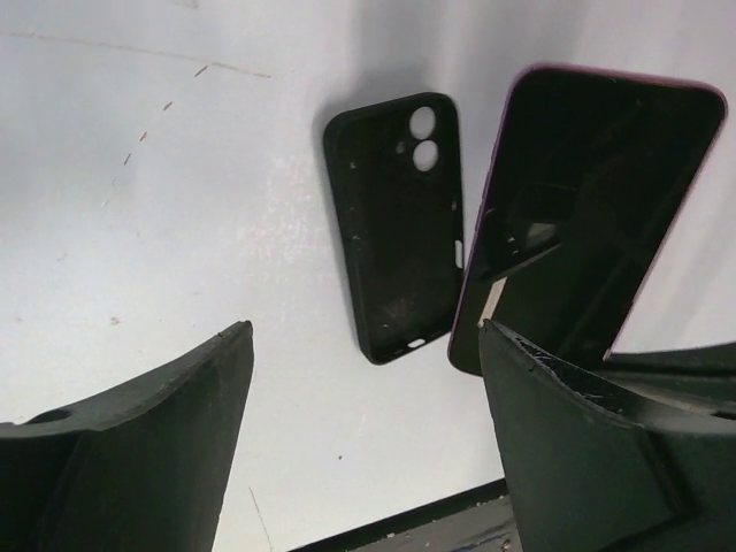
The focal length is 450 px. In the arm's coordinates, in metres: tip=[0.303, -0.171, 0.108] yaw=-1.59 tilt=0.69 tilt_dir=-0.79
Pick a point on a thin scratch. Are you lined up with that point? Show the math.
Thin scratch: at (248, 488)
Where the gripper would land, going straight down: (272, 247)
Offset right in the picture ≈ -0.029 m
Offset up in the picture ≈ -0.156 m
Picture right, in the arm's axes = (cos(yaw), sin(yaw)) = (cos(-1.59), sin(-1.59)) = (-0.019, -1.000)
Picture up, in the arm's axes = (-sin(yaw), cos(yaw)) = (1.000, -0.019)
Move = offset right × picture right + offset up × picture up = -0.029 × (-0.019, -1.000) + (-0.156) × (1.000, -0.019) = (-0.155, 0.032) m
New position = tip + move = (0.303, -0.171) + (-0.155, 0.032) = (0.148, -0.139) m
Length of the move = √((-0.155)² + 0.032²) = 0.158 m
Lined up (within 0.02 m)? 0.158 ≥ 0.02, so no
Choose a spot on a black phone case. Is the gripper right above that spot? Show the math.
Black phone case: at (399, 213)
Where the gripper would land, going straight down: (272, 247)
Offset right in the picture ≈ 0.072 m
Offset up in the picture ≈ 0.008 m
Picture right, in the arm's axes = (cos(yaw), sin(yaw)) = (cos(-1.59), sin(-1.59)) = (-0.019, -1.000)
Picture up, in the arm's axes = (-sin(yaw), cos(yaw)) = (1.000, -0.019)
Move = offset right × picture right + offset up × picture up = 0.072 × (-0.019, -1.000) + 0.008 × (1.000, -0.019) = (0.007, -0.072) m
New position = tip + move = (0.303, -0.171) + (0.007, -0.072) = (0.310, -0.243) m
Length of the move = √(0.007² + (-0.072)²) = 0.072 m
Lined up (within 0.02 m)? 0.072 ≥ 0.02, so no
